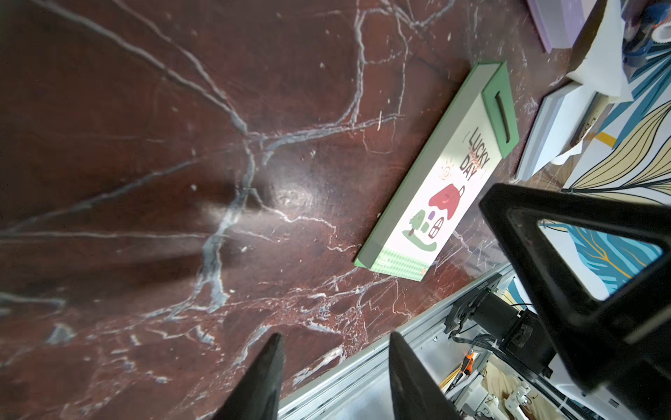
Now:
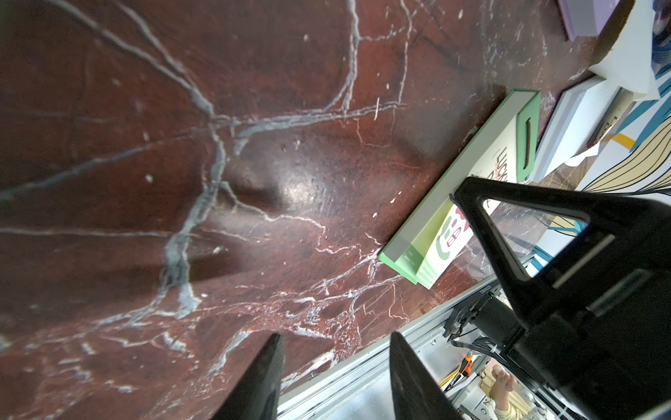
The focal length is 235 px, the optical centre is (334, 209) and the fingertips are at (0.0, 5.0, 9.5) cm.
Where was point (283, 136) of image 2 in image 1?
[302, 147]
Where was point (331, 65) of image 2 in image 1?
[342, 86]
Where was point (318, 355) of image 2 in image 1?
[328, 351]
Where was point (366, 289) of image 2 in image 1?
[371, 285]
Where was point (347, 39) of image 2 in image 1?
[355, 64]
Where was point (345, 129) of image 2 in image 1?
[353, 139]
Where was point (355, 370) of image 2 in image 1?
[362, 366]
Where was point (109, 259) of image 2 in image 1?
[158, 258]
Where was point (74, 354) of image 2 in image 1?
[123, 345]
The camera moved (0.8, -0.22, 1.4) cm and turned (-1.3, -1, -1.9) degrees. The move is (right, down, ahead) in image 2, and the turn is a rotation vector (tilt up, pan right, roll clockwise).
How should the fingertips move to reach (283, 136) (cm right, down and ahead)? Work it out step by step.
In image 1: (302, 147)
Lens distortion: small
With the camera's turn undone = (302, 147) rotated by (1.3, 1, 1.9) degrees = (308, 140)
Shift in x = 308 - 283 = 25 px
Pixels from centre = 308 - 334 = -26 px
Depth = (focal length × move right - pixels from centre × move ahead) / shift = (235 × 0.8 - (-26) × 1.4) / 25 = (188 - (-36.4)) / 25 = 224.4 / 25 = 9.0 cm
Right of the camera ≈ -1.9 cm
Down from the camera ≈ -2.6 cm
Offset = (right, down, depth) - fingertips = (-1.9, -2.6, 9.0) - (0.0, 5.0, 9.5) = (-1.9, -7.6, -0.5) cm
Between the fingers? no
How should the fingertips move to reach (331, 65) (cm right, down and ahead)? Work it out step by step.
In image 1: (342, 86)
Lens distortion: small
With the camera's turn undone = (342, 86) rotated by (1.3, 1, 1.9) degrees = (350, 79)
Shift in x = 350 - 331 = 19 px
Pixels from centre = 350 - 334 = 16 px
Depth = (focal length × move right - pixels from centre × move ahead) / shift = (235 × 0.8 - 16 × 1.4) / 19 = (188 - 22.4) / 19 = 165.6 / 19 = 8.7 cm
Right of the camera ≈ -0.1 cm
Down from the camera ≈ -5.0 cm
Offset = (right, down, depth) - fingertips = (-0.1, -5.0, 8.7) - (0.0, 5.0, 9.5) = (-0.1, -10.0, -0.8) cm
Between the fingers? no
